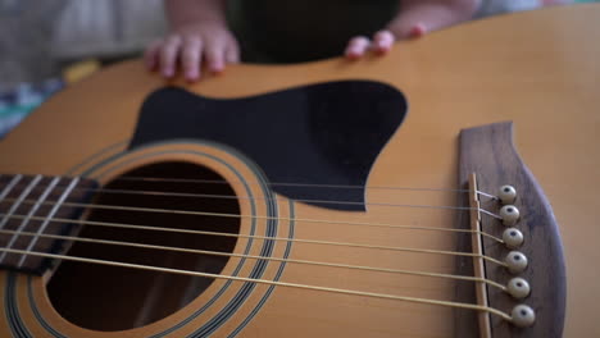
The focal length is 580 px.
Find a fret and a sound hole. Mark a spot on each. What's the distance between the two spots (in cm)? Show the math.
Fret: at (49, 219), depth ≈ 26.8 cm
Sound hole: at (142, 286), depth ≈ 29.9 cm
Offset in the image plane ≈ 5.1 cm
Depth offset = 29.9 - 26.8 = 3.1 cm
Straight-line distance = sqrt(offset in the image plane^2 + depth offset^2) = sqrt(5.1^2 + 3.1^2) = 6.0 cm
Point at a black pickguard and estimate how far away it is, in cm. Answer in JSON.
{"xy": [289, 132], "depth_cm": 28.3}
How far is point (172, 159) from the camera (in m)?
0.290
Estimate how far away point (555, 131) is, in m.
0.247
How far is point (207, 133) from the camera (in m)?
0.296
